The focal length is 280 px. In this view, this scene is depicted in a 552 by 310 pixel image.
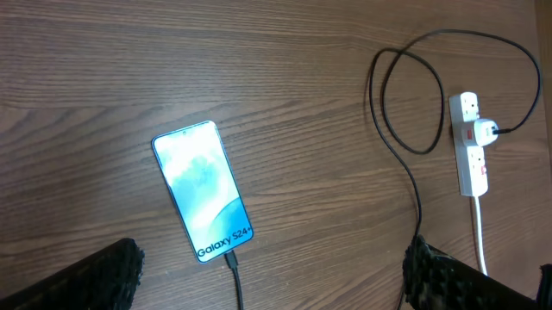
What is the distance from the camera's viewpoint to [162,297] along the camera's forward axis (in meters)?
0.315

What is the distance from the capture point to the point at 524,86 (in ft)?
2.299

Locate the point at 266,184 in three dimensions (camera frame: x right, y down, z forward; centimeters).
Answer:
(-1.4, 3.9, 37.6)

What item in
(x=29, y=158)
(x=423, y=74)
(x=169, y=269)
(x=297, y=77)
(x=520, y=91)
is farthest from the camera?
(x=520, y=91)

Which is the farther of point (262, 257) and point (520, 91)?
point (520, 91)

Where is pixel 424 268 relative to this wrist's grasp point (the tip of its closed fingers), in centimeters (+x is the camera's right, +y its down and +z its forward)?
(4.7, 0.2, -0.8)

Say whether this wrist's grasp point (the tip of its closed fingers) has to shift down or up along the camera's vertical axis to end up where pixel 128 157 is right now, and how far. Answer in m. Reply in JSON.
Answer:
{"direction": "up", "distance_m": 0.032}

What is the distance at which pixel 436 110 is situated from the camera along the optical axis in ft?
1.781

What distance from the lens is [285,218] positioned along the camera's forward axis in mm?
387

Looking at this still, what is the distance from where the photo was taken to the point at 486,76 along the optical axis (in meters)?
0.626

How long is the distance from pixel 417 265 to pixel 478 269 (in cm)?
65.5

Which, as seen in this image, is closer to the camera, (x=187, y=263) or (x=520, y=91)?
(x=187, y=263)

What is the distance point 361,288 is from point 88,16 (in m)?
0.513

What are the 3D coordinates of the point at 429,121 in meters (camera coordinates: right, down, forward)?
(0.290, -0.064, 0.531)

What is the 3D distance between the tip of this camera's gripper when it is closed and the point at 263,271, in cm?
30.1

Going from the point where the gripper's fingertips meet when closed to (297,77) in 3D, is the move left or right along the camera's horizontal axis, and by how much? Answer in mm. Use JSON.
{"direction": "right", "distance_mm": 30}

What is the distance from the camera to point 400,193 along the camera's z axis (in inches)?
19.29

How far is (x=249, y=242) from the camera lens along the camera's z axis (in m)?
0.363

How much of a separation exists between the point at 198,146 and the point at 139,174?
0.234ft

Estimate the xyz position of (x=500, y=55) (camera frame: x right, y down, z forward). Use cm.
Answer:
(53.0, -23.7, 65.6)

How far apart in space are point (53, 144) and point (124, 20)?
0.152 metres

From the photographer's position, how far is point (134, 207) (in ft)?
1.004

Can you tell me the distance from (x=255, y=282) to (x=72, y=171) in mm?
249

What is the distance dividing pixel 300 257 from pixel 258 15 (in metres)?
0.341

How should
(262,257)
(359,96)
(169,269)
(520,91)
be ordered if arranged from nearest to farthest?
(169,269) < (262,257) < (359,96) < (520,91)

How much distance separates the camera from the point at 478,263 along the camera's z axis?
586 millimetres

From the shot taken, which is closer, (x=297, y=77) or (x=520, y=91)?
(x=297, y=77)
